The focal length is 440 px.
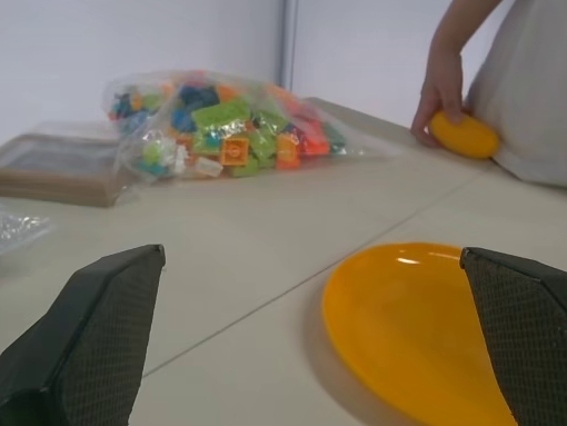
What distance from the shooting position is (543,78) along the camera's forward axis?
22.89 inches

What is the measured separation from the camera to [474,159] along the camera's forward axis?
677 millimetres

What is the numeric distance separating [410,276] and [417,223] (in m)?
0.12

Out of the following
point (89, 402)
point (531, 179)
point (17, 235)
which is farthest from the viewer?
point (531, 179)

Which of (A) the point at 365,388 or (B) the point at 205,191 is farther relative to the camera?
(B) the point at 205,191

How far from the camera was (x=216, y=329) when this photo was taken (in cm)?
31.2

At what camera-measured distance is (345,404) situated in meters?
0.26

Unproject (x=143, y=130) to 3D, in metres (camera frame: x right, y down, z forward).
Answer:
(-0.161, -0.095, 0.508)

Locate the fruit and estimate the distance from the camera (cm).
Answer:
(465, 136), 67.3 cm

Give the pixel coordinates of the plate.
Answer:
(418, 336)

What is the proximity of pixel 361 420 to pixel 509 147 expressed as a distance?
1.722 ft

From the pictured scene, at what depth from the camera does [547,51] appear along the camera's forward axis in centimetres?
56.8

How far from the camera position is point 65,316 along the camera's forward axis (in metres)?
0.07

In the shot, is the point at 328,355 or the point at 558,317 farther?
the point at 328,355

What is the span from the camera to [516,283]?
0.08 m

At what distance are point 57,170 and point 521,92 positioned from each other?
0.60 meters

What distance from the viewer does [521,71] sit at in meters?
0.60

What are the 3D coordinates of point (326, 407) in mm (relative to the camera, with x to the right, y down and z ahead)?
(25, 115, 257)

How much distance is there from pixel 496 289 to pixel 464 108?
710 mm
